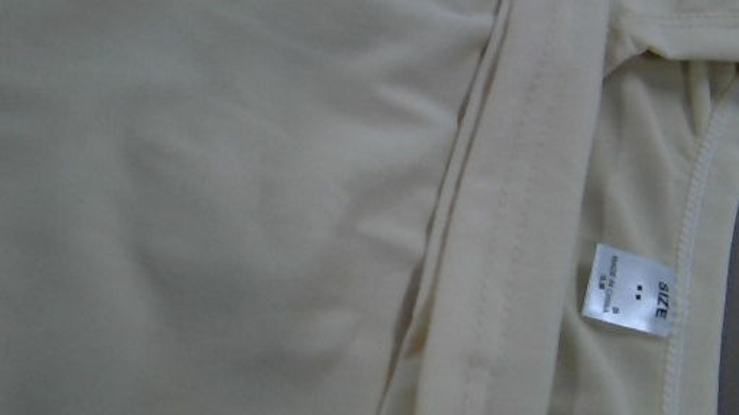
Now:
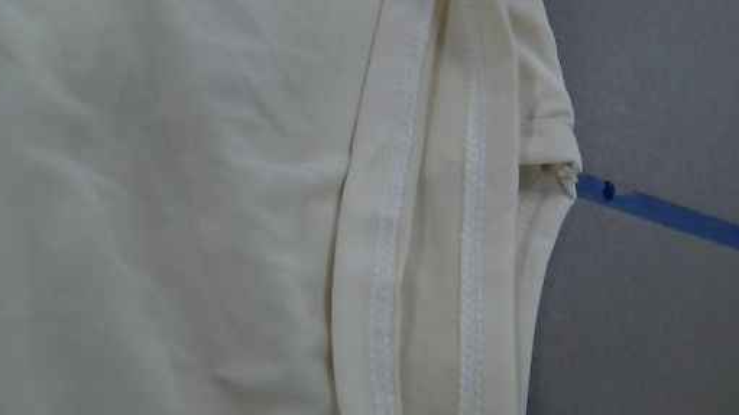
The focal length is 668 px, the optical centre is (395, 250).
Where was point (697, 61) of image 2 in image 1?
out of view
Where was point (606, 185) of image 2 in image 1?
out of view
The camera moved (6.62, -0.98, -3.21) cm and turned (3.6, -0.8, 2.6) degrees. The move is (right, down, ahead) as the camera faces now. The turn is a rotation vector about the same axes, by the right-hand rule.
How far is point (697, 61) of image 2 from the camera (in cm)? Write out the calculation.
Match in image 1: out of view, so can't triangulate
Depth: about 27.4 cm
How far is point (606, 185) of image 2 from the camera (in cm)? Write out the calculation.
Match in image 1: out of view, so can't triangulate
Depth: about 24.9 cm
